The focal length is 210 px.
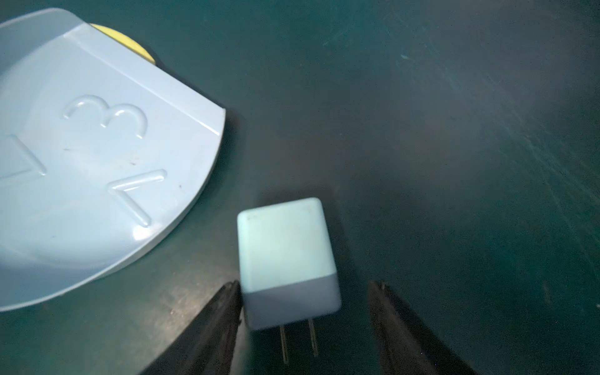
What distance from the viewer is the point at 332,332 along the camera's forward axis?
0.108 meters

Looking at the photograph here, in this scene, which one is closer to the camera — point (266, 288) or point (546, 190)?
point (266, 288)

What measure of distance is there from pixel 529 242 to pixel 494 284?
0.113 feet

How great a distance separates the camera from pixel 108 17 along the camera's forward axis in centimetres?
16.3

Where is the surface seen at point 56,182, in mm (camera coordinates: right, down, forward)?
(-136, 0, 118)

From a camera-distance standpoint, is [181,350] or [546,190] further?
[546,190]

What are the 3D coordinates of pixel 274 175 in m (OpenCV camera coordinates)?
(-0.015, -0.004, 0.130)

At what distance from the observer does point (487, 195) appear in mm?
133

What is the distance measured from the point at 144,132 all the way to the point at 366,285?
155mm

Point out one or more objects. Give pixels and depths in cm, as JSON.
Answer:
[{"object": "light-blue paddle", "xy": [97, 162], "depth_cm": 12.2}, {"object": "light-blue plug", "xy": [285, 257], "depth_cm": 9.4}]

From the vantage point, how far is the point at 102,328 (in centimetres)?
10.4

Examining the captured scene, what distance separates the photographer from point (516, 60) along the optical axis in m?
0.165

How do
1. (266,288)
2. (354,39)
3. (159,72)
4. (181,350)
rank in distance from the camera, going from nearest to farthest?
1. (181,350)
2. (266,288)
3. (159,72)
4. (354,39)

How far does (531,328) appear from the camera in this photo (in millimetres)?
113

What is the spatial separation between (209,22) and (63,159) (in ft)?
0.431

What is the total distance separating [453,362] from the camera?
0.061 metres

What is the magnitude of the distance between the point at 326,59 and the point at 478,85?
0.377 ft

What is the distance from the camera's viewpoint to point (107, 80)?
0.137 metres
